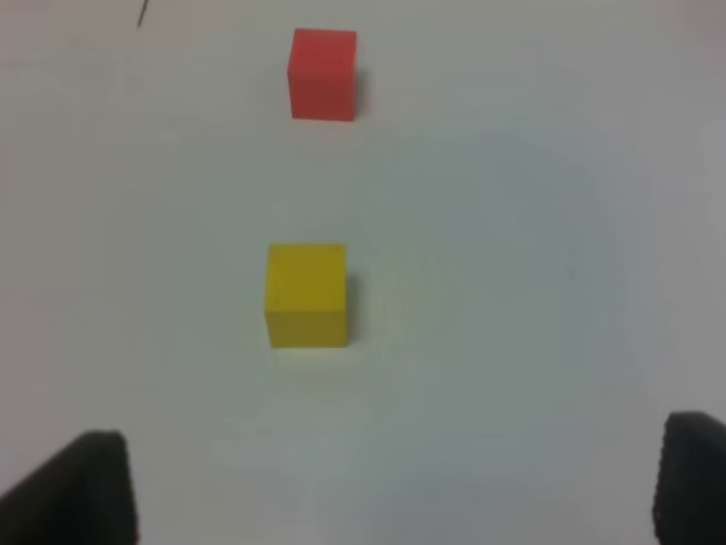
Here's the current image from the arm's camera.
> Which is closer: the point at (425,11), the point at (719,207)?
The point at (719,207).
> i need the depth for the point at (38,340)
381mm.
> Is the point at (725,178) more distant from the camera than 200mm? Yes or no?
Yes.
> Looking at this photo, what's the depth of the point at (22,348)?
379mm.
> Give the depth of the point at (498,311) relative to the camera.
400mm.
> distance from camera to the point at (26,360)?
375mm.
